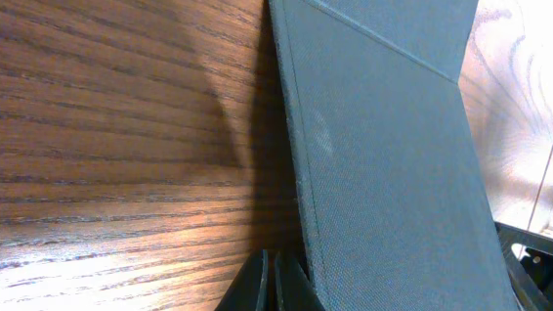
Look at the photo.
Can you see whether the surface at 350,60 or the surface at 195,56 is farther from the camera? the surface at 350,60
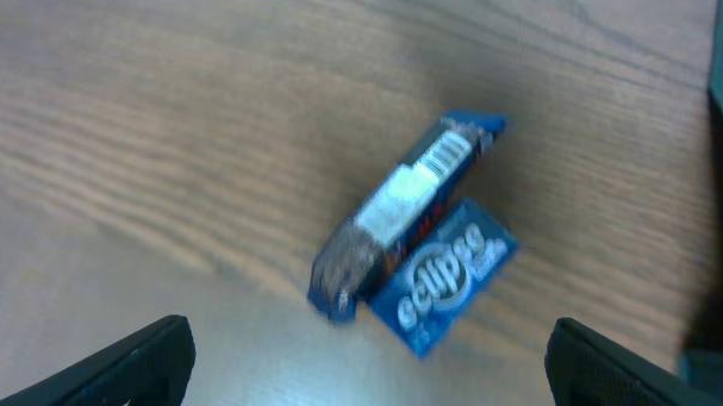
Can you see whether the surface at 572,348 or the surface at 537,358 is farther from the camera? the surface at 537,358
